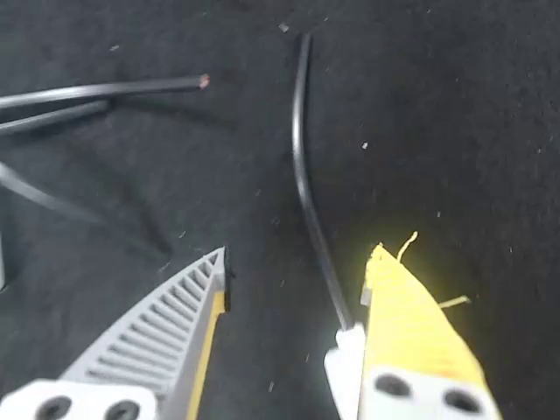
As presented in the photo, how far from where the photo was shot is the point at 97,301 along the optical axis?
0.168m

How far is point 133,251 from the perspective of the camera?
0.171m

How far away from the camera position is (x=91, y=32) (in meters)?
0.182

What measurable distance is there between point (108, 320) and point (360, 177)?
0.417ft

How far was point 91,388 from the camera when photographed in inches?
2.81

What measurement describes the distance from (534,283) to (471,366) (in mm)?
137

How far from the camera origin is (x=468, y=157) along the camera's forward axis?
191mm

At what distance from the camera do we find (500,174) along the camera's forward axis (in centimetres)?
19.2

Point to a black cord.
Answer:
[302, 157]

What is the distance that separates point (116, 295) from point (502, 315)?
0.571 feet

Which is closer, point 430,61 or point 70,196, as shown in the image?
point 70,196

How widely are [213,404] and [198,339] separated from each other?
93mm

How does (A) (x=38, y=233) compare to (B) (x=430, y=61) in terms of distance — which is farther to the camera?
(B) (x=430, y=61)

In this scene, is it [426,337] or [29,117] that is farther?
[29,117]

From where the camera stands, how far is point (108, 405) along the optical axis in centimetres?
6.8

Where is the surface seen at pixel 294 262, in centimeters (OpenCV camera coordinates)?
(1.1, 2.6, 17.9)

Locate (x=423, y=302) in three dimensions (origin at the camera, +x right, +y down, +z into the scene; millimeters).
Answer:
(38, 24, 100)

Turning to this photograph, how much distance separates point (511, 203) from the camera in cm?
19.1
